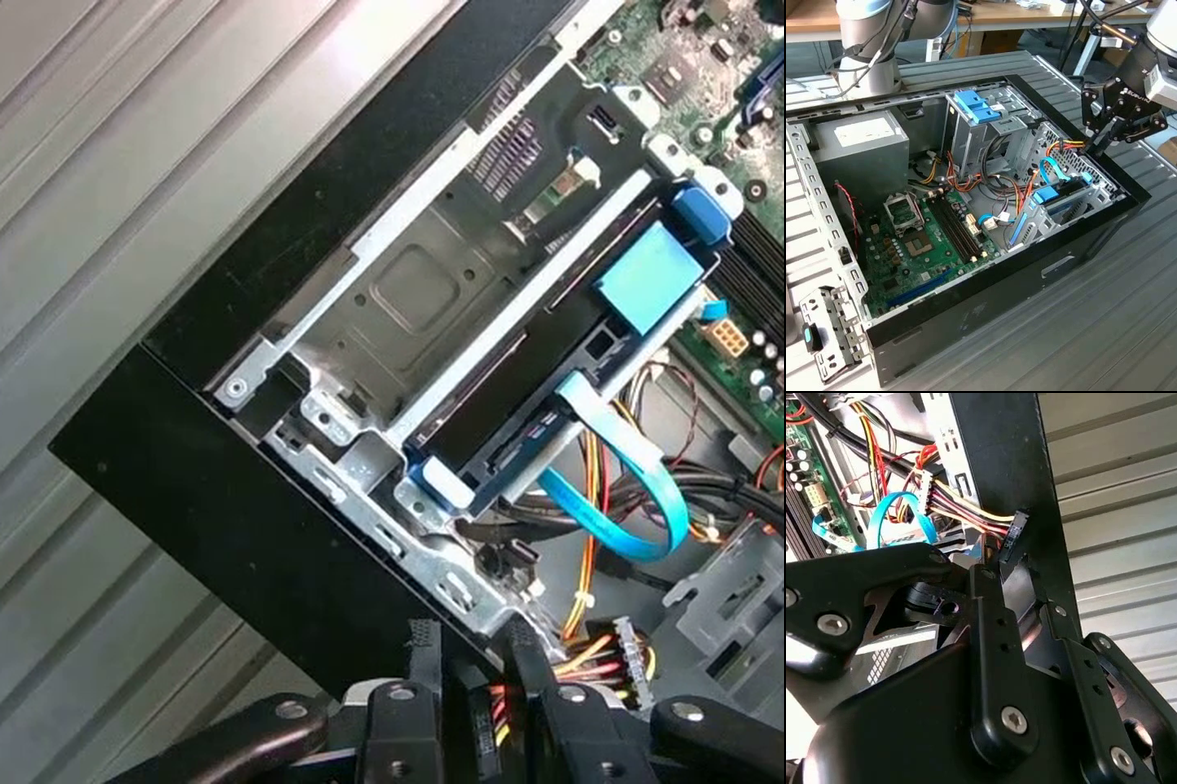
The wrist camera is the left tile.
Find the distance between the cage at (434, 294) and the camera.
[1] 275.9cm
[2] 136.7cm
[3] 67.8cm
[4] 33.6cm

[4] 33.6cm

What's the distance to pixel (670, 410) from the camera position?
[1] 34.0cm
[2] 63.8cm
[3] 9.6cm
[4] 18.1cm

[1] 34.0cm

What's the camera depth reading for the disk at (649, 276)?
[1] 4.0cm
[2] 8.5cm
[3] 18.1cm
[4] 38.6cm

[3] 18.1cm

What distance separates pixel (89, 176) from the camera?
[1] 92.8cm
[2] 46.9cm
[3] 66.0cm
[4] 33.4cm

[4] 33.4cm

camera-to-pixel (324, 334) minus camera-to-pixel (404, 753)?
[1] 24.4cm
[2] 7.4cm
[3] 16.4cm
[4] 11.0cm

[1] 24.4cm

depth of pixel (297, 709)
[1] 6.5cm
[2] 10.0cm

[2] 10.0cm

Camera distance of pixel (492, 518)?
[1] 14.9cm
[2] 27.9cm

[2] 27.9cm

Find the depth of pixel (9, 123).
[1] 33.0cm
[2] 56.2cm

[1] 33.0cm

